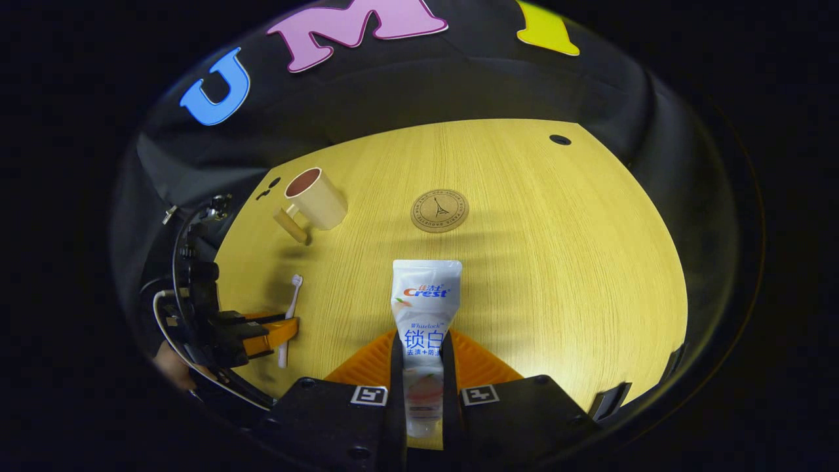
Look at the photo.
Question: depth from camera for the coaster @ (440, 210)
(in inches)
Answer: 13in

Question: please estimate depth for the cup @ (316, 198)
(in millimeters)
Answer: 298mm

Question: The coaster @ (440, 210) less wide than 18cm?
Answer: yes

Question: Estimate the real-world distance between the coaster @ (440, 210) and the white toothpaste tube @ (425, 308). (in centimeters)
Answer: 22cm

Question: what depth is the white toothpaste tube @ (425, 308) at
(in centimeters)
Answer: 13cm

